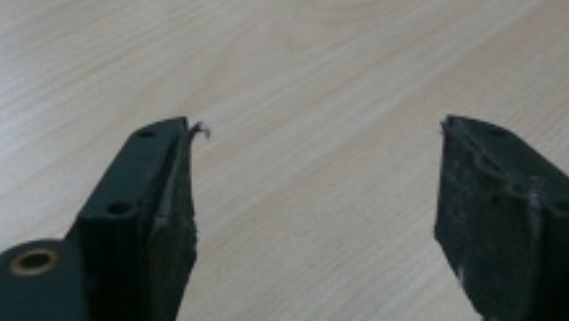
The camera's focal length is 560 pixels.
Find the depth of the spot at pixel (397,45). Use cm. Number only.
22.8

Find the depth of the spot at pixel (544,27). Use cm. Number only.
23.1

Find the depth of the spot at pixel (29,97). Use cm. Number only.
21.9

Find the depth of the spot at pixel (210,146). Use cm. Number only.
19.3

